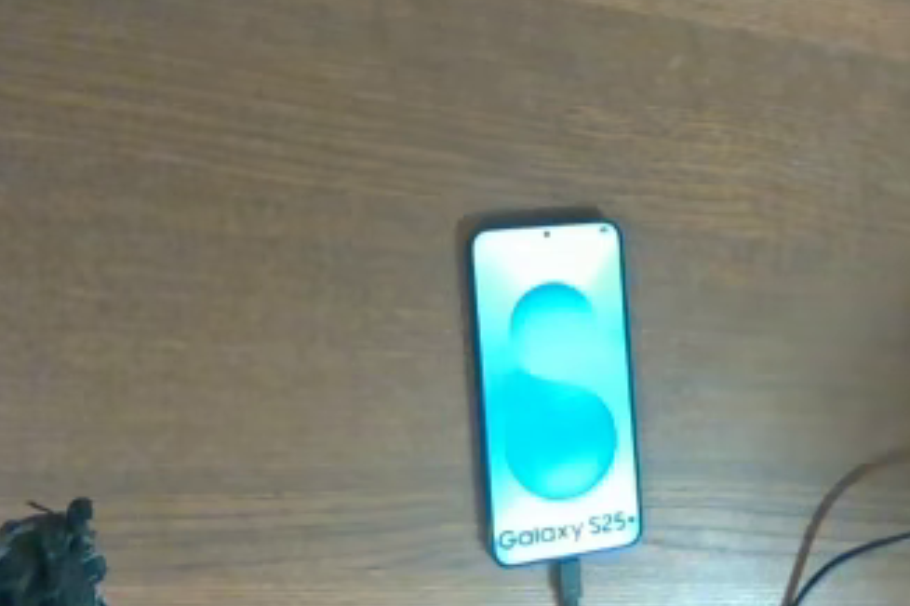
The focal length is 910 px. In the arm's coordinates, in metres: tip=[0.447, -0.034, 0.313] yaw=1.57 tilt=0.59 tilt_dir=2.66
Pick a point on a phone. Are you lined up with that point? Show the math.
Phone: at (545, 266)
Where the gripper would land: (312, 371)
Error right in the picture ≈ 0.106 m
Error up in the picture ≈ 0.049 m
Picture right, in the arm's axes = (cos(yaw), sin(yaw)) = (cos(1.57), sin(1.57)) = (0.001, 1.000)
Picture up, in the arm's axes = (-sin(yaw), cos(yaw)) = (-1.000, 0.001)
Move = error right · picture right + error up · picture up = 0.106 · (0.001, 1.000) + 0.049 · (-1.000, 0.001) = (-0.049, 0.106) m
Target = tip + move = (0.447, -0.034) + (-0.049, 0.106) = (0.398, 0.072) m
Length of the move = √((-0.049)² + 0.106²) = 0.117 m
Lined up (within 0.02 m)? 0.117 ≥ 0.02, so no
